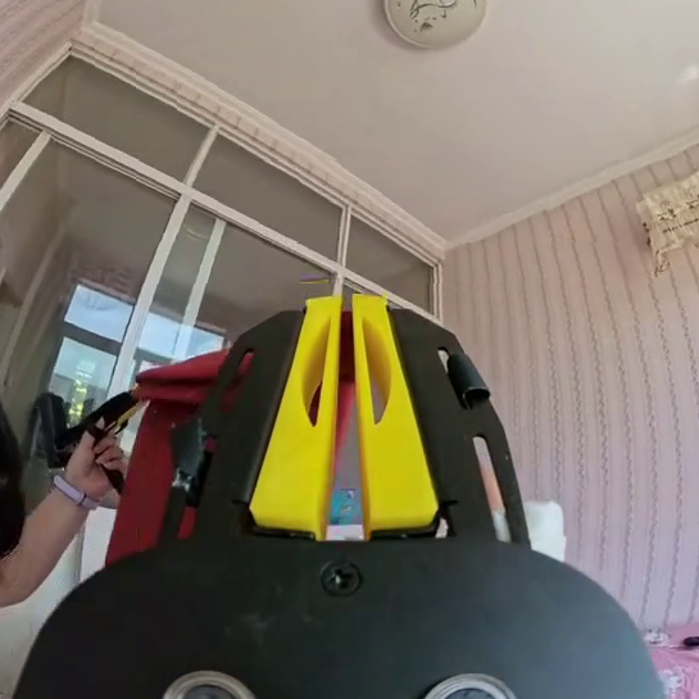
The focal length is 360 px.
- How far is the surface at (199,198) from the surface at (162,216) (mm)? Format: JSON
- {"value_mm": 217}
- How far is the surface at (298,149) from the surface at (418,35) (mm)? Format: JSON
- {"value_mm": 1024}
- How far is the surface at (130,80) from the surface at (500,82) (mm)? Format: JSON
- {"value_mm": 2010}
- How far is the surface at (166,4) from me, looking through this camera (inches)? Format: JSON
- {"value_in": 42.4}
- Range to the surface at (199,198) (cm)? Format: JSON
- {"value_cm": 164.3}
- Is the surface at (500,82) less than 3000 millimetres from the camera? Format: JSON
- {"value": true}
